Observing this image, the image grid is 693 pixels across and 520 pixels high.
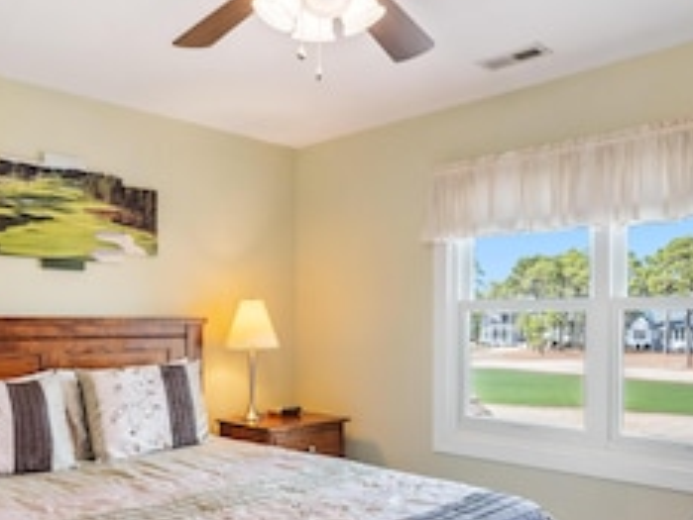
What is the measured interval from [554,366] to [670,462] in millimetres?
705

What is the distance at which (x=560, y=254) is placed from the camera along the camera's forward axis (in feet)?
11.5

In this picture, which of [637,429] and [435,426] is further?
[435,426]

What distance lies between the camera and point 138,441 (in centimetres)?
312

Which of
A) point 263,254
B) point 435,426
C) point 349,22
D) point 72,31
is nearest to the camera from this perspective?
point 349,22

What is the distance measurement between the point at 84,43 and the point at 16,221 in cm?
91

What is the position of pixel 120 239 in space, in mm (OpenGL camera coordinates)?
(-1169, 79, -3744)

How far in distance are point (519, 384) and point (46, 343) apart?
7.58 feet

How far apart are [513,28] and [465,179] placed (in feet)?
3.08

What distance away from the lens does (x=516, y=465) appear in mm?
3444

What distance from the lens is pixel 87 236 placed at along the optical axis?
3612mm

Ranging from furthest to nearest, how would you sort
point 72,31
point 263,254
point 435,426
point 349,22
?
point 263,254
point 435,426
point 72,31
point 349,22

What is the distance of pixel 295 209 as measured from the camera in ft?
15.3

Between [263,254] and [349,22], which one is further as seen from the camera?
[263,254]

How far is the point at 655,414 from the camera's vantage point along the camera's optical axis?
3.12 meters

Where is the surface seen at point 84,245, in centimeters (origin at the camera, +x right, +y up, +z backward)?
(-130, 5, -360)

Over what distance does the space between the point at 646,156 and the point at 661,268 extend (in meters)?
0.49

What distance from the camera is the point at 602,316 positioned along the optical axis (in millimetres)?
3294

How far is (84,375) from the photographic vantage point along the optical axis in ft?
10.5

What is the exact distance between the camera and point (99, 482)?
2.61 meters

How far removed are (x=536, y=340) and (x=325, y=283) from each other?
1395mm

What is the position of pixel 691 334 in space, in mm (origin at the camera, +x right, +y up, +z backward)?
(1465, -338, -3065)

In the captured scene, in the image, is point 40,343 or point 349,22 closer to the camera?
point 349,22
